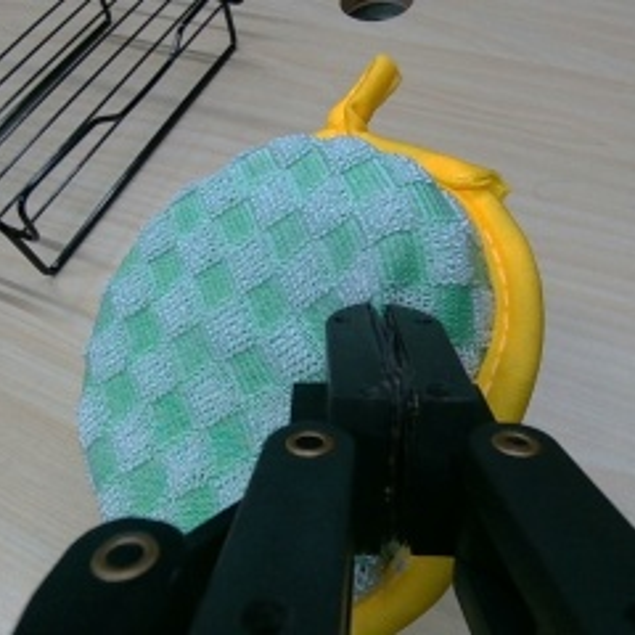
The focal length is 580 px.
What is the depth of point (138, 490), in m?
0.134
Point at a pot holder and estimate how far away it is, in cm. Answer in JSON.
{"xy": [345, 218], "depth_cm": 12.9}
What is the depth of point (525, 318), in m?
0.130
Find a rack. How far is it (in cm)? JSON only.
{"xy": [30, 144], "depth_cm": 35.0}
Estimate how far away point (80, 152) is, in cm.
34.0
